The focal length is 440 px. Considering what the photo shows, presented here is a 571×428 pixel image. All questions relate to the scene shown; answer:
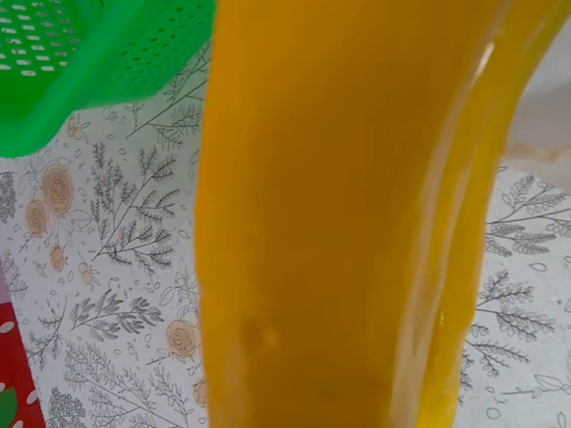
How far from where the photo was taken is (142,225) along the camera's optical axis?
33.2 centimetres

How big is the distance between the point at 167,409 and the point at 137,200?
14.8cm

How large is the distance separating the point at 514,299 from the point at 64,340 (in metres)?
0.363

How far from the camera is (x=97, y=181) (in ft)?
1.157

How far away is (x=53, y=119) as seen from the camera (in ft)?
0.703

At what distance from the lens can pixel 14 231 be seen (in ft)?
1.375

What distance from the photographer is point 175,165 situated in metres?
0.308

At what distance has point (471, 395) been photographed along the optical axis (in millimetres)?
218

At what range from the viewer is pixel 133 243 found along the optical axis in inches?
13.36

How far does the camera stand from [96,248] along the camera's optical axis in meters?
0.362

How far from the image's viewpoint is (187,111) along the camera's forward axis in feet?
0.975

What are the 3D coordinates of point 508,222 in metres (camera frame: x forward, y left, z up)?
(0.200, -0.106, -0.004)

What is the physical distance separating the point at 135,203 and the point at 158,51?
12.4 cm

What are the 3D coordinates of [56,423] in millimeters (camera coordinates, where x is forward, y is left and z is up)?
(421, 207, -179)

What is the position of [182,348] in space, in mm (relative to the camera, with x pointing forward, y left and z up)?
(324, 72, -91)
